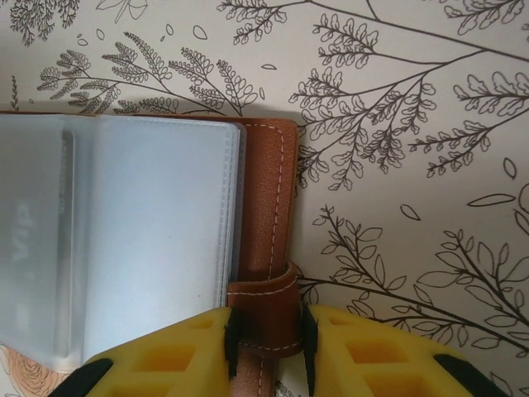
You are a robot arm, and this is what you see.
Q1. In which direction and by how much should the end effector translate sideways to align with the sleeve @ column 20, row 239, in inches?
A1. 4.0 in to the left.

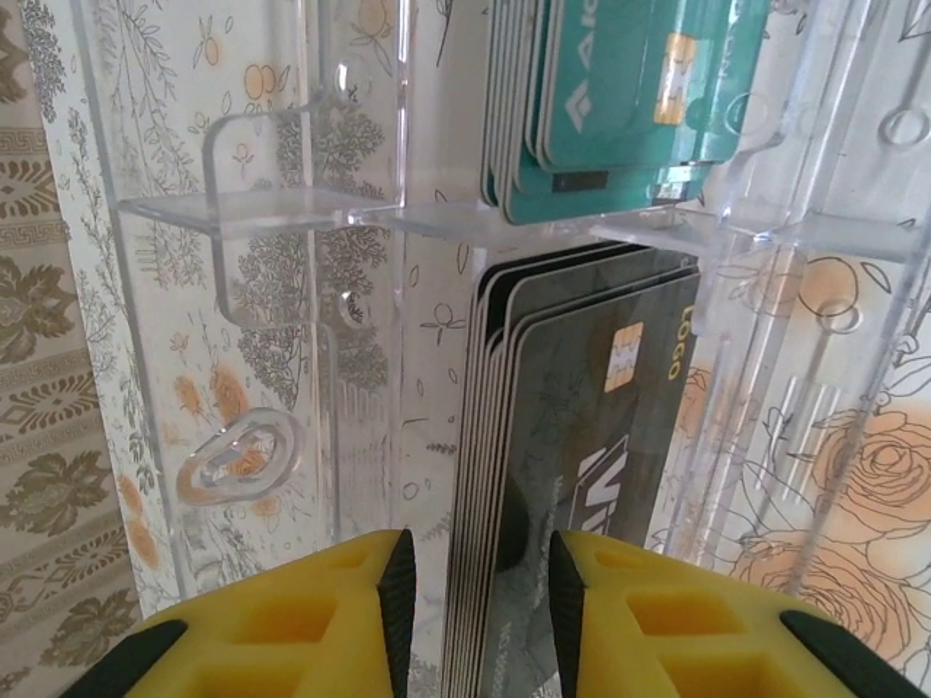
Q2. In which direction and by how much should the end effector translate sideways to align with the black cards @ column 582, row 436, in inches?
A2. 0.6 in to the right.

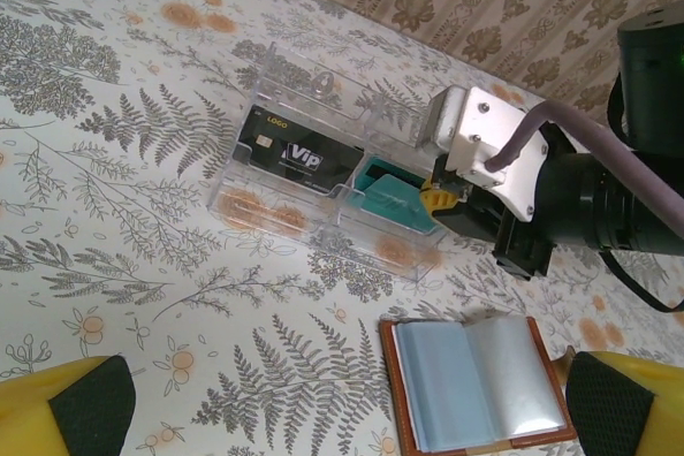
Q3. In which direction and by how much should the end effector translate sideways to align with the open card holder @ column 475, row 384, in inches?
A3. 4.2 in to the right.

